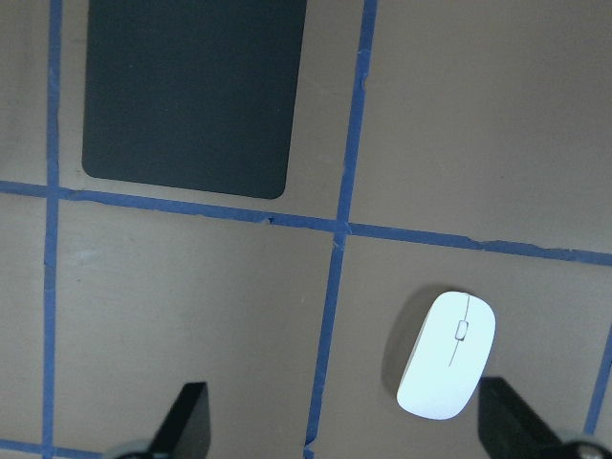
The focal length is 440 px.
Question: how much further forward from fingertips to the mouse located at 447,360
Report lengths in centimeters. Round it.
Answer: 19 centimeters.

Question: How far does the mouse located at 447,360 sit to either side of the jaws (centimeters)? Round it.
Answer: 10 centimeters right.

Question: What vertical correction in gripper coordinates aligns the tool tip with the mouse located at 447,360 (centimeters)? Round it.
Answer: 7 centimeters down.

